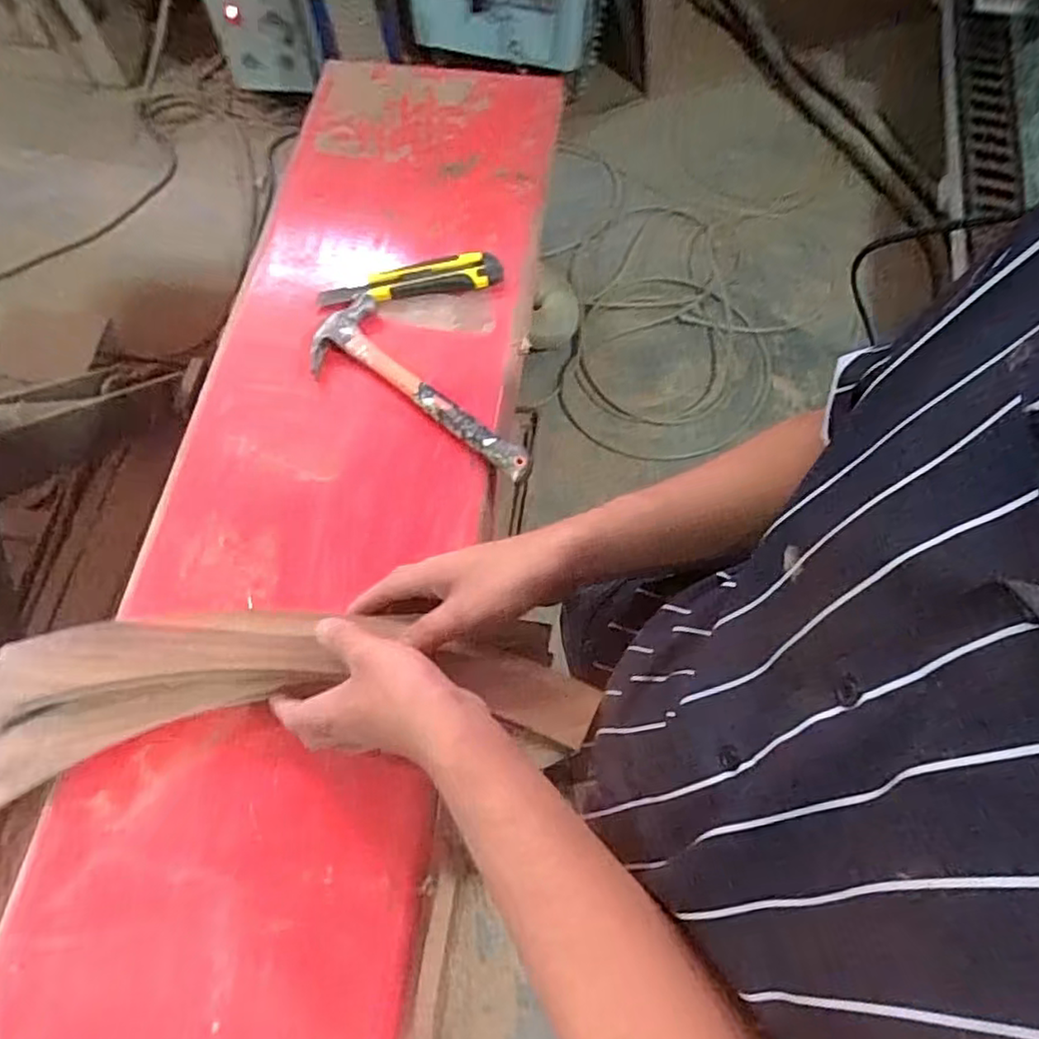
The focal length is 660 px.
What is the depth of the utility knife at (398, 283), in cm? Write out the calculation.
Edge pixels: (319, 295), (502, 266)
Physical size across the view ≈ 19.6 cm
Size in pixels = sqrt((502 - 319)^2 + (295 - 266)^2) = 185 px
Depth = focal length * physical size / size in pixels = 660 * 19.6 / 185 = 69.9 cm
